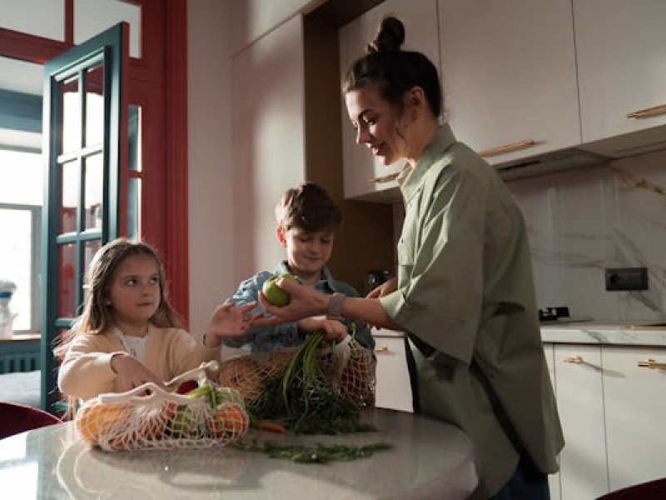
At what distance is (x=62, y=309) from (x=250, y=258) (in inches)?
38.0

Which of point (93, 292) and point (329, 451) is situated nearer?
point (329, 451)

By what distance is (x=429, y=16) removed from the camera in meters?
2.71

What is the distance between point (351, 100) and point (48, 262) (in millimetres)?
2237

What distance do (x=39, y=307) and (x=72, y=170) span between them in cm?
401

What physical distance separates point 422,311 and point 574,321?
1.62 m

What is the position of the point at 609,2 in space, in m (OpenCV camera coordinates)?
(0.93, -0.83, 2.09)

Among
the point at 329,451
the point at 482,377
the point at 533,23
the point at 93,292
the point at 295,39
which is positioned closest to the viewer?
the point at 329,451

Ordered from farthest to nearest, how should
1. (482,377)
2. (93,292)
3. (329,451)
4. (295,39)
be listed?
(295,39), (93,292), (482,377), (329,451)

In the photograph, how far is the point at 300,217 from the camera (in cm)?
140

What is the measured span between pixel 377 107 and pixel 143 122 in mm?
2512

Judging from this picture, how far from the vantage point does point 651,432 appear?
5.82 ft

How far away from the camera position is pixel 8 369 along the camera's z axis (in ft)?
19.3

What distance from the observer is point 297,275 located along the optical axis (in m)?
1.45

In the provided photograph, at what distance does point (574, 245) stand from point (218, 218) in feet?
6.23

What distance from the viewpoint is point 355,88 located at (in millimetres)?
1134

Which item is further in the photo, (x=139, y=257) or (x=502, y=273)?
(x=139, y=257)

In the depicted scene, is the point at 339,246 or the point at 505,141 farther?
the point at 339,246

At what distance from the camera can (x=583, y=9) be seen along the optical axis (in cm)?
215

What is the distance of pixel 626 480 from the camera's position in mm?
1827

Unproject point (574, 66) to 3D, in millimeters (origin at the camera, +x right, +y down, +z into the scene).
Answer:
(847, -643, 2176)

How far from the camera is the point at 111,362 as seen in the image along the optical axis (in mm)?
1036

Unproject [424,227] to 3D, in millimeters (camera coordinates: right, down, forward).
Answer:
(143, -35, 973)
